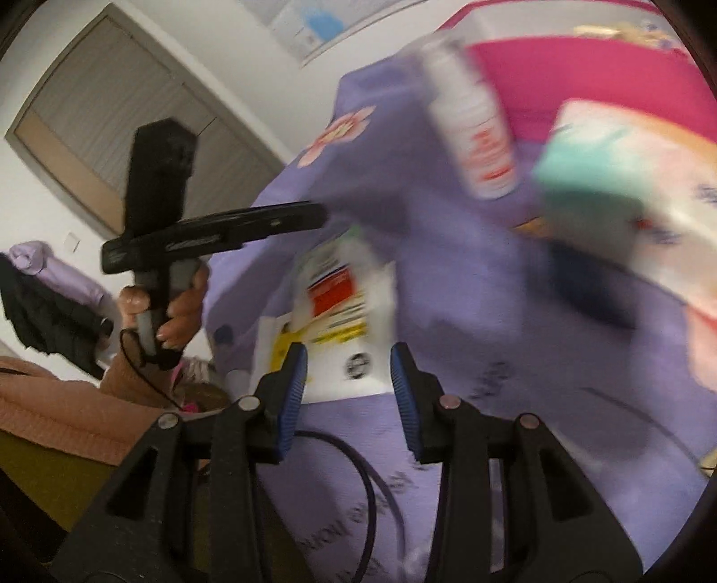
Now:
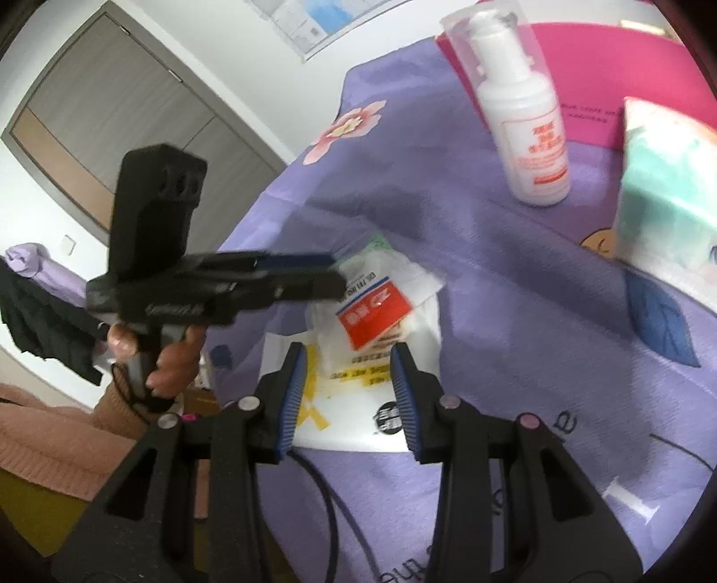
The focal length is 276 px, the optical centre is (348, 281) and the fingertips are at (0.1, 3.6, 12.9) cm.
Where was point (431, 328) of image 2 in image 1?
[390, 306]
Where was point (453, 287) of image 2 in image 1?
[408, 269]
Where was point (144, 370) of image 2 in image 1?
[154, 325]
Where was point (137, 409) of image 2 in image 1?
[146, 373]
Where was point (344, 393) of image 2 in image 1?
[320, 351]
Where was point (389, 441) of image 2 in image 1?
[354, 387]
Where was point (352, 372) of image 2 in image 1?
[327, 336]
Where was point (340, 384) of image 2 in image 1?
[317, 345]
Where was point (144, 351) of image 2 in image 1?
[154, 308]
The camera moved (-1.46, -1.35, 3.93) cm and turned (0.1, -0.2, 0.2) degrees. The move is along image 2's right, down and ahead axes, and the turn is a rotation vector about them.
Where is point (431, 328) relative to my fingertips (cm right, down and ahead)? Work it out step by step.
In image 1: (390, 306)
Lens distortion: too large to triangulate
Estimated depth ≈ 13.2 cm
Right of the camera = (x - centre x) · depth / focal length = (431 - 348) · 13.2 / 276 = 4.0 cm
Down from the camera = (y - centre y) · depth / focal length = (328 - 281) · 13.2 / 276 = 2.2 cm
Offset = (right, down, depth) - fingertips = (4.0, 2.2, 13.2) - (0.1, 3.6, 12.9) = (3.9, -1.4, 0.3) cm
Between the fingers? maybe
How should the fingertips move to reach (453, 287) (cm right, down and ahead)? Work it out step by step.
In image 1: (408, 269)
Lens distortion: too large to triangulate
Estimated depth ≈ 14.4 cm
Right of the camera ≈ 5.7 cm
Down from the camera ≈ 0.3 cm
Offset = (right, down, depth) - fingertips = (5.7, 0.3, 14.4) - (0.1, 3.6, 12.9) = (5.6, -3.3, 1.5) cm
Between the fingers? no
